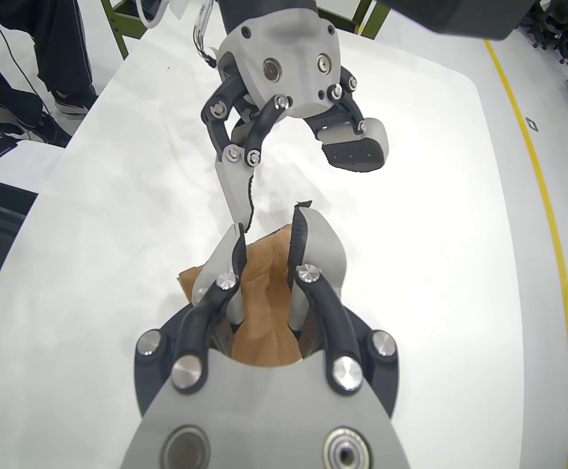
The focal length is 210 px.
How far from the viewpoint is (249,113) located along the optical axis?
13.9 cm

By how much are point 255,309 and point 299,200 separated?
6.03 inches

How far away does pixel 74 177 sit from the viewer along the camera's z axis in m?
0.23

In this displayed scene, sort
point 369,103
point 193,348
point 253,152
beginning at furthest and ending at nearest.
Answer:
1. point 369,103
2. point 253,152
3. point 193,348

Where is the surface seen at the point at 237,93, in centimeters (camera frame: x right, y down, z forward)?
(-2.1, -7.5, 11.9)

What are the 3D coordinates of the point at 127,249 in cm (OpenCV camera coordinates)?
(-14.7, 2.2, 21.3)

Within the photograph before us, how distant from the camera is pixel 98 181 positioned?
230 mm

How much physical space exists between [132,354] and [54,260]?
12.0 cm

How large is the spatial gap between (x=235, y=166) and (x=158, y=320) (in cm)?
16.3

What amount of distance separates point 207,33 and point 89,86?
766 mm

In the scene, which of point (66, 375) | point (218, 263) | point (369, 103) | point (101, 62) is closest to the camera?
point (218, 263)

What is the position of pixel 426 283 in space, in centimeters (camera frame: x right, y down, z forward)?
(17.6, 6.5, 24.2)

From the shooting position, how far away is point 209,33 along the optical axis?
330mm

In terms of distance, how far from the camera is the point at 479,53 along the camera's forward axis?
5.701 ft

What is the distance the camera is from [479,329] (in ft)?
0.76

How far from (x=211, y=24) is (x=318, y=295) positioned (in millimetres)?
459

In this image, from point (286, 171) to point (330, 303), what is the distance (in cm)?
21.0

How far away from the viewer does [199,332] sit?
6.8 cm

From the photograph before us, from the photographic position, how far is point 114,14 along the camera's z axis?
48.3 centimetres

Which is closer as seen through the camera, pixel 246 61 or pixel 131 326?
pixel 246 61

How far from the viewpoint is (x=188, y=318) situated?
0.241 feet

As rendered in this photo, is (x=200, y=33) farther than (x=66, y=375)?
No
